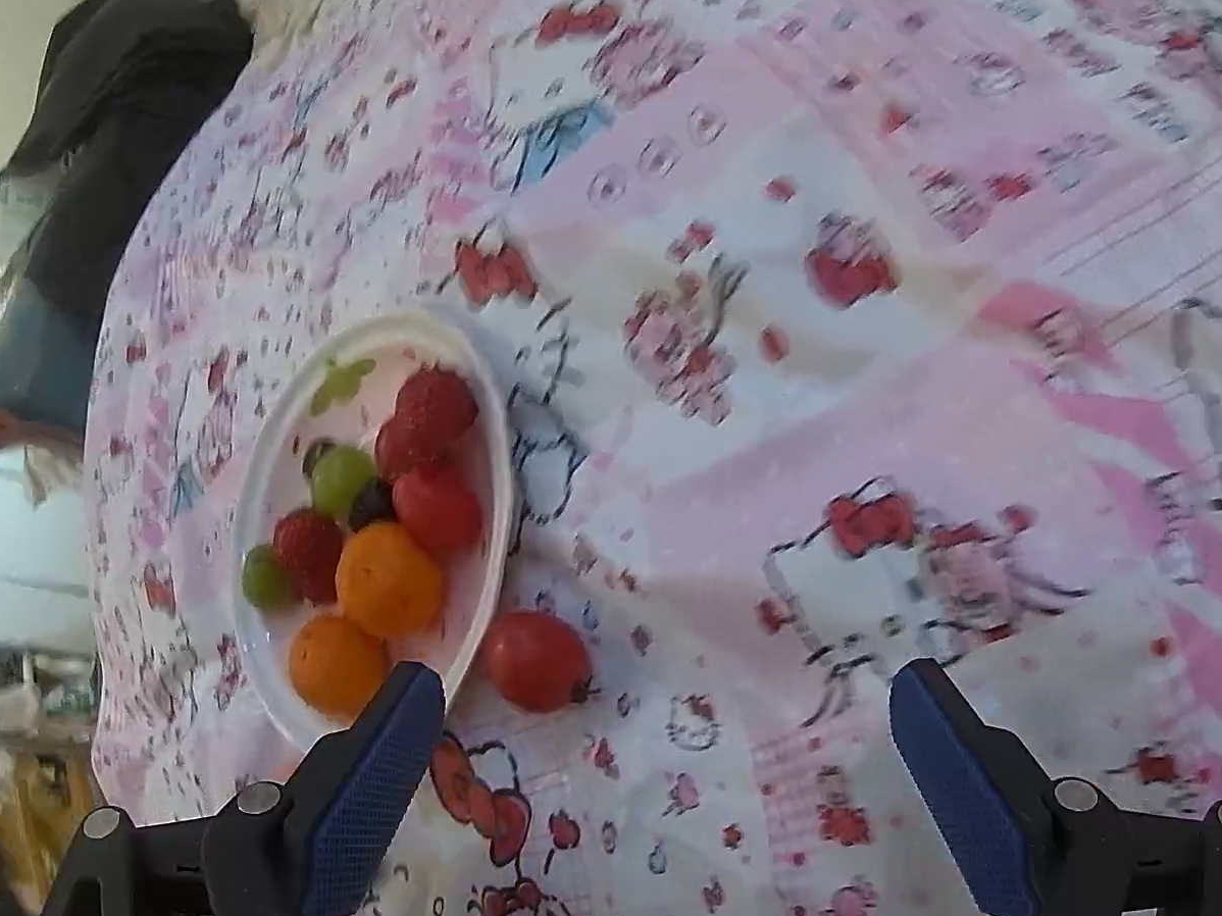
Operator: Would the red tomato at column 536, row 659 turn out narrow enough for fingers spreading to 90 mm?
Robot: yes
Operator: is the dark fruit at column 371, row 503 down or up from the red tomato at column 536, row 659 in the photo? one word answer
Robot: up
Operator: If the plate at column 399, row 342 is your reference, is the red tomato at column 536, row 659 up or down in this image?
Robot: down
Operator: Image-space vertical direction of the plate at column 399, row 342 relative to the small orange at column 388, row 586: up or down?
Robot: up
